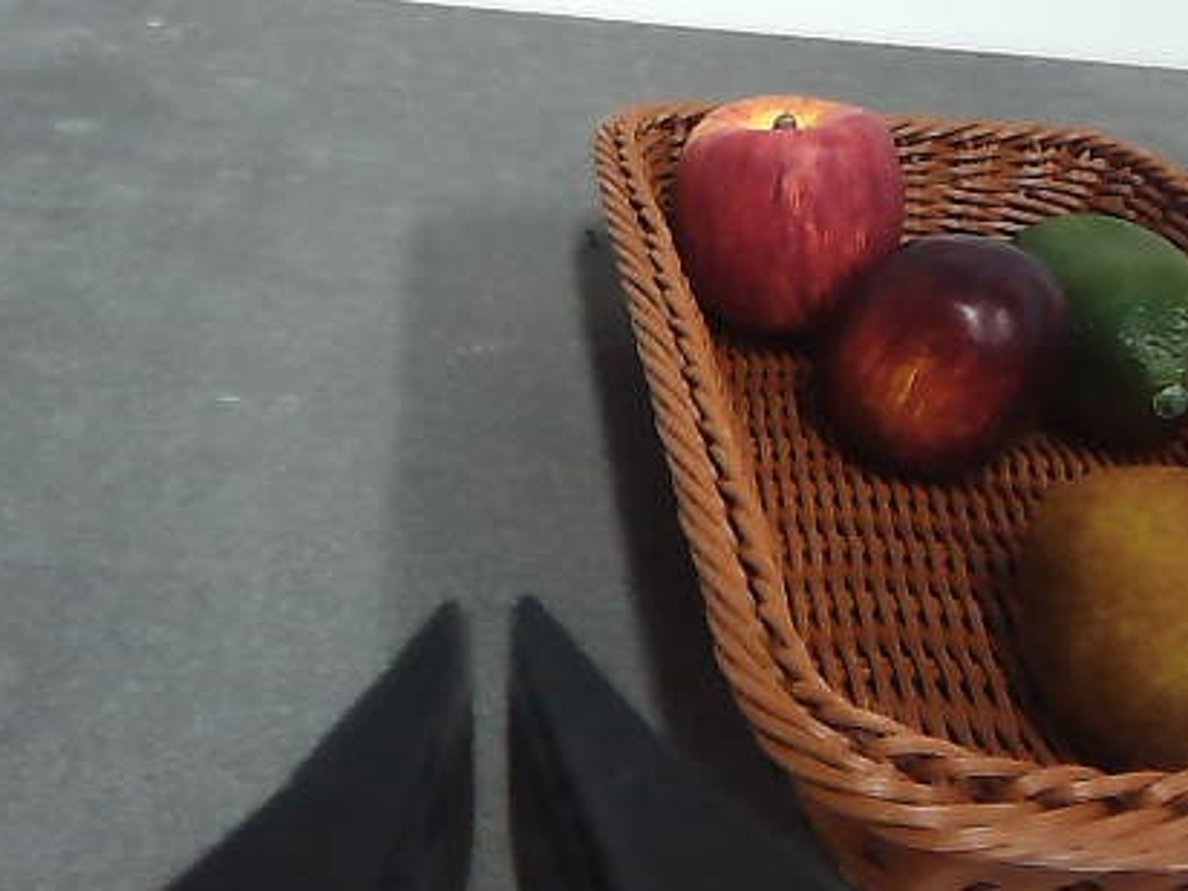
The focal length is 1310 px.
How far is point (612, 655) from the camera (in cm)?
30.0
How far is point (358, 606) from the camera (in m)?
0.307
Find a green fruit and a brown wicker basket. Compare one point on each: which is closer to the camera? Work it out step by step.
Green fruit: pixel (1146, 321), depth ≈ 35.1 cm
Brown wicker basket: pixel (852, 581), depth ≈ 31.7 cm
Compare the depths: 31.7 < 35.1
Closer: brown wicker basket
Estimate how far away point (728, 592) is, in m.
0.231
